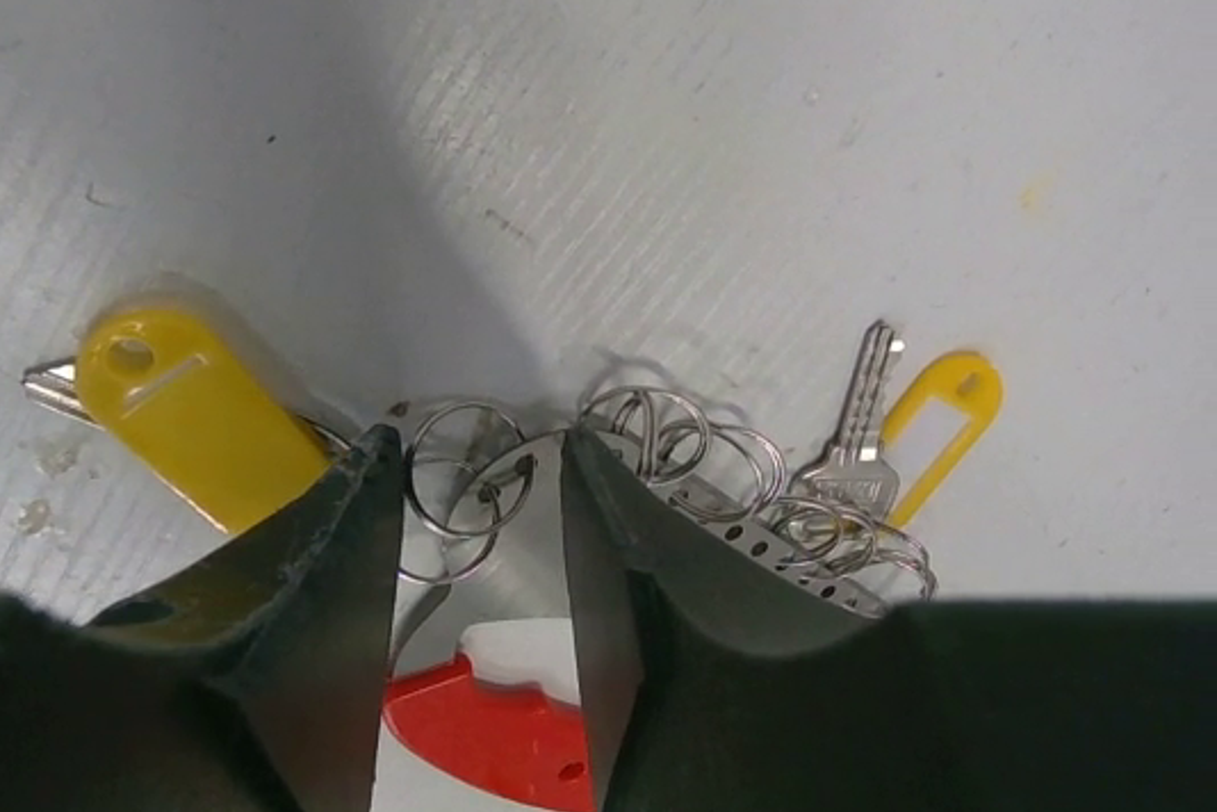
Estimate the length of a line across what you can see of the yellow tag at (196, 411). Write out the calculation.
Actual span ≈ 2.1 cm
Edges: (147, 461), (242, 366)
Span in pixels = √((242 - 147)² + (461 - 366)²) = 134 px
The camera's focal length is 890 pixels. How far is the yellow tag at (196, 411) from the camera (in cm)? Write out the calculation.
Distance from the camera = focal length × actual span / span in pixels = 890 × 2.1 / 134 = 13.9 cm
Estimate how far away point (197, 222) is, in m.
0.126
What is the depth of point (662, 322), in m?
0.160
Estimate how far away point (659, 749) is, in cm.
6.6
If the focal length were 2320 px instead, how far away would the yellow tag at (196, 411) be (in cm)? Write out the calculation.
Distance from the camera = focal length × actual span / span in pixels = 2320 × 2.1 / 134 = 36.4 cm
